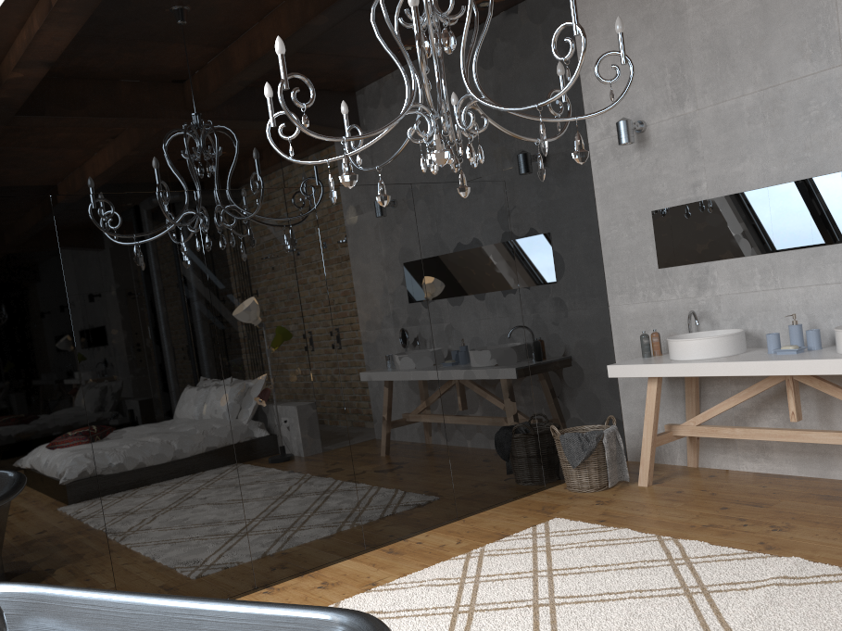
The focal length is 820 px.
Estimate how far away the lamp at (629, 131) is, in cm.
524.9
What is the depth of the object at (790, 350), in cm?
443.1
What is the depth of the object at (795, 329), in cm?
453.2
